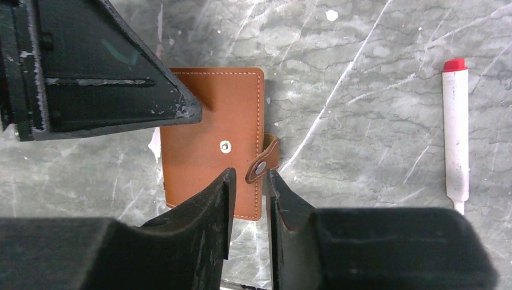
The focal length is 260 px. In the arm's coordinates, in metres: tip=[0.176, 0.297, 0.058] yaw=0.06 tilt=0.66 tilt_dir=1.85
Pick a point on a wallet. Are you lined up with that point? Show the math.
Wallet: pixel (221, 143)
Where the gripper would land, going straight down: (255, 169)
Error right in the image ≈ -0.026 m
Error up in the image ≈ 0.012 m
Image right, in the arm's axes = (cos(yaw), sin(yaw)) = (cos(0.06), sin(0.06)) = (0.998, 0.060)
Image up, in the arm's axes = (-sin(yaw), cos(yaw)) = (-0.060, 0.998)
Move = error right × image right + error up × image up = -0.026 × (0.998, 0.060) + 0.012 × (-0.060, 0.998) = (-0.027, 0.010) m
Target = tip + move = (0.176, 0.297) + (-0.027, 0.010) = (0.149, 0.307) m
Distance to move = √((-0.027)² + 0.010²) = 0.029 m
Lined up (within 0.02 m)? 0.029 ≥ 0.02, so no
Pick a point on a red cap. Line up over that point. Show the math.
Red cap: pixel (454, 66)
Where the gripper would land, going straight down: (255, 169)
Error right in the image ≈ 0.118 m
Error up in the image ≈ 0.062 m
Image right, in the arm's axes = (cos(yaw), sin(yaw)) = (cos(0.06), sin(0.06)) = (0.998, 0.060)
Image up, in the arm's axes = (-sin(yaw), cos(yaw)) = (-0.060, 0.998)
Move = error right × image right + error up × image up = 0.118 × (0.998, 0.060) + 0.062 × (-0.060, 0.998) = (0.114, 0.069) m
Target = tip + move = (0.176, 0.297) + (0.114, 0.069) = (0.290, 0.366) m
Distance to move = √(0.114² + 0.069²) = 0.133 m
Lined up before moving (within 0.02 m)? 0.133 ≥ 0.02, so no
